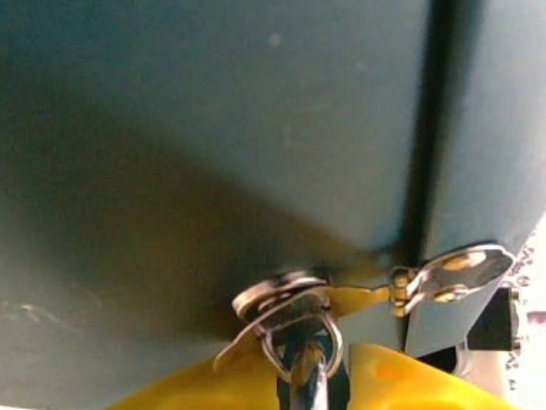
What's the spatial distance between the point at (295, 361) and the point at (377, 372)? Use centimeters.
I get 1.8 centimeters.
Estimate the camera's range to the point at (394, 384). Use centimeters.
Approximately 7.7 centimeters.
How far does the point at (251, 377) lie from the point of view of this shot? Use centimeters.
The point at (251, 377) sits about 7.8 centimeters away.
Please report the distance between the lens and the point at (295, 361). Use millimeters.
68 millimeters from the camera.
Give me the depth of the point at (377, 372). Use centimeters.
Looks like 8.1 centimeters.
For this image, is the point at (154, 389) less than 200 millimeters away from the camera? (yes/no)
Yes
